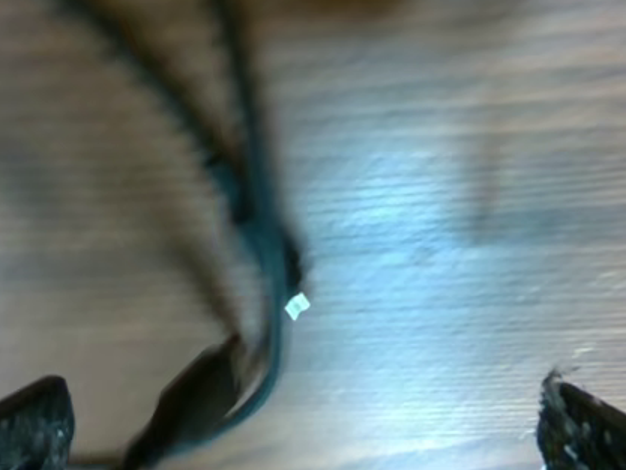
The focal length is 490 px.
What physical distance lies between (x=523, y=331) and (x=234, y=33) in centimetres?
10.1

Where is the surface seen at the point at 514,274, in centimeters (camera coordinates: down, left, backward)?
(0.9, -4.7, -11.5)

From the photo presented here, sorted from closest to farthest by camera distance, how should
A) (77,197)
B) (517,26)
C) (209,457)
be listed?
(517,26) < (77,197) < (209,457)

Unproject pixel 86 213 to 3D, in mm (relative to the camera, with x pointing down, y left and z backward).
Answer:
(-5, 52, -110)

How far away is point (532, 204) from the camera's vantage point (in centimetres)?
10.4

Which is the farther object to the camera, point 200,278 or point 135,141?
point 200,278

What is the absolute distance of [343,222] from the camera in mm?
108

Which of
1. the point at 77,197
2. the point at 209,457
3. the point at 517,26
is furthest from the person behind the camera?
the point at 209,457

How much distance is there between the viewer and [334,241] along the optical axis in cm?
11.2

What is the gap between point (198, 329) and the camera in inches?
5.23

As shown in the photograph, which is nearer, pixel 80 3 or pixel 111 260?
pixel 80 3

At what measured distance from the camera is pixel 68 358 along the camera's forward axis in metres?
0.144

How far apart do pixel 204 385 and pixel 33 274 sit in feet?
0.191

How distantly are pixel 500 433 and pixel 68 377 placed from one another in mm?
138

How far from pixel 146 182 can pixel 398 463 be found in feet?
0.432

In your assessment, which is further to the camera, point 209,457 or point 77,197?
point 209,457

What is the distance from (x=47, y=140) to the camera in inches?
3.89

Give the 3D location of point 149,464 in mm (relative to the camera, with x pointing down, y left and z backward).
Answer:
(86, 61, -182)

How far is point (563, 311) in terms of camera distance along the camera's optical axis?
0.401ft

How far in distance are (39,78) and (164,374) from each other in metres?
0.091

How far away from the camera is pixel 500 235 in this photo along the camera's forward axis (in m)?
0.109

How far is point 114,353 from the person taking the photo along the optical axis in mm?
141

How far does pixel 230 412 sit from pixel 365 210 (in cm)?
8.9
